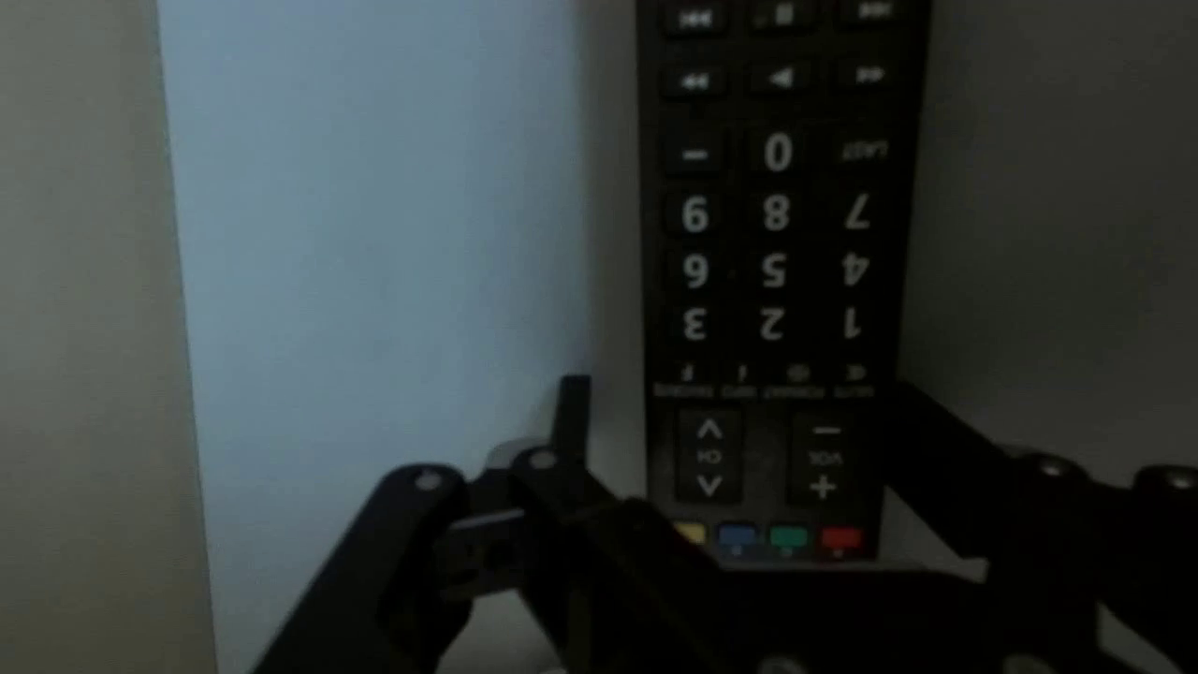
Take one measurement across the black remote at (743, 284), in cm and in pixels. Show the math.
Actual size ~ 4.6 cm
Edges: (643, 284), (901, 284)
Apparent size = 901 - 643 = 258 px
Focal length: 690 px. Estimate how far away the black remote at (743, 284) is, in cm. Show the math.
Depth = focal length * actual size / apparent size = 690 * 4.6 / 258 = 12.3 cm
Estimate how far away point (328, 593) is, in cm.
8.7
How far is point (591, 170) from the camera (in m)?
0.147
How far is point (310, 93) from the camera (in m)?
0.146
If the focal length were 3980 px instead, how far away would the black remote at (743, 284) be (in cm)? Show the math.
Depth = focal length * actual size / apparent size = 3980 * 4.6 / 258 = 71.0 cm
